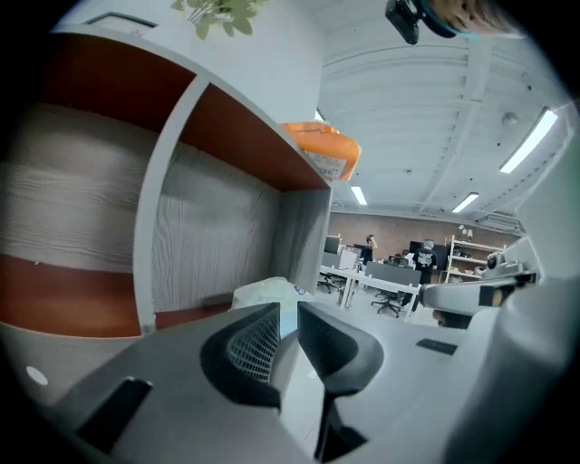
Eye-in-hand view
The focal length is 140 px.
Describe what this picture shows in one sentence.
A wide-angle view from a gripper shows its dark jaws near a wooden-backed shelf unit, with desks, chairs and people in a bright office or workshop behind.

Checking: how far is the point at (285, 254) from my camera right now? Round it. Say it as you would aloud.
Twelve inches.

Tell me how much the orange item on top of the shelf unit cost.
I can't tell its price from the photo.

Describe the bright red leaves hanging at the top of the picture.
The leaves are green, not red.

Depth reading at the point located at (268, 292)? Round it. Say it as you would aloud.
Seven inches.

